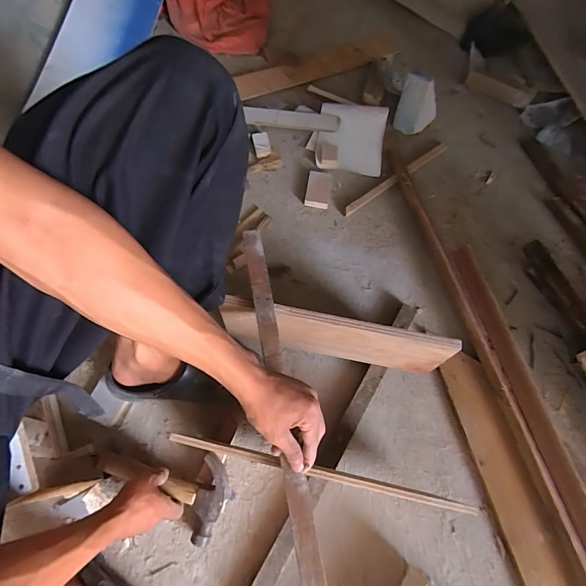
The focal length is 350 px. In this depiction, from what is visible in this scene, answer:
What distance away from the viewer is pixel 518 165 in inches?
37.18

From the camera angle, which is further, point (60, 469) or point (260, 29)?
point (260, 29)

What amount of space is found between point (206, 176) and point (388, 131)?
75.8 cm

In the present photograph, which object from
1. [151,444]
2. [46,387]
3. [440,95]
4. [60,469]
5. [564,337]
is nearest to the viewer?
[46,387]

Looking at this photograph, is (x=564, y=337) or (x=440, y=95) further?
(x=440, y=95)

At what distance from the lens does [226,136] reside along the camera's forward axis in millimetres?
324

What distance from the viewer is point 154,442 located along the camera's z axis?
608 millimetres

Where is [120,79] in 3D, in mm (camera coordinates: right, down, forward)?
(-136, -169, 274)

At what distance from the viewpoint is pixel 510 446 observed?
62.1 cm

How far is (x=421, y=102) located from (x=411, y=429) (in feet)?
2.66

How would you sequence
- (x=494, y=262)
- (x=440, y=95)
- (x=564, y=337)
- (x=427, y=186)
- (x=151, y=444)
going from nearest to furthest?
(x=151, y=444) → (x=564, y=337) → (x=494, y=262) → (x=427, y=186) → (x=440, y=95)

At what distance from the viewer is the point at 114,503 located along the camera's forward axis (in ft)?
1.42

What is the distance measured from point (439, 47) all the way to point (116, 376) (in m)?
1.44

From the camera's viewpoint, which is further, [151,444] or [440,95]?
[440,95]

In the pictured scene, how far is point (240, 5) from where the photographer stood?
41.66 inches

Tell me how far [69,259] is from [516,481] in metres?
0.74

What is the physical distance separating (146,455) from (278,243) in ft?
1.60

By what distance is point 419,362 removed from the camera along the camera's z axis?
606 millimetres

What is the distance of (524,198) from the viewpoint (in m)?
0.89

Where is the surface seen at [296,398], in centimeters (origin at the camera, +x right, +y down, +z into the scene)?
(0.3, 11.8, 38.9)

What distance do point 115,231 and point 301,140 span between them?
2.449 feet

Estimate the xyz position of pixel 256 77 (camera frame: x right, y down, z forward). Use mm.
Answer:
(-105, -623, 1002)

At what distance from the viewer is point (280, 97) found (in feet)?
3.23
